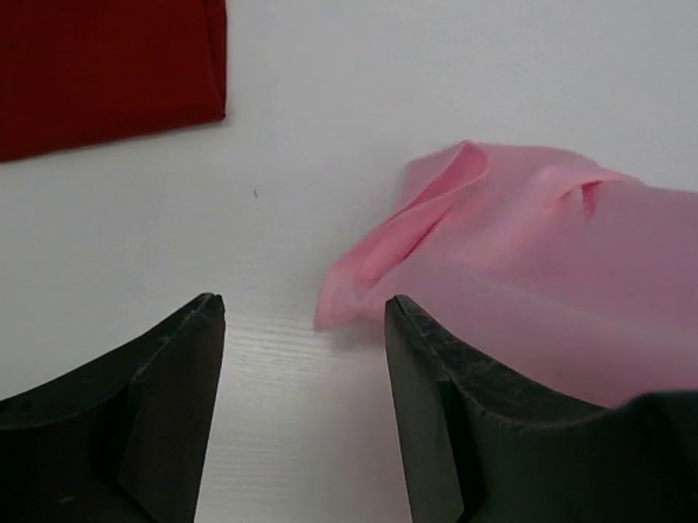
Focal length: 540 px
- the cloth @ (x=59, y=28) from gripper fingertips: 36.8 centimeters
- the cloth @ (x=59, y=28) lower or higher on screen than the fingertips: higher
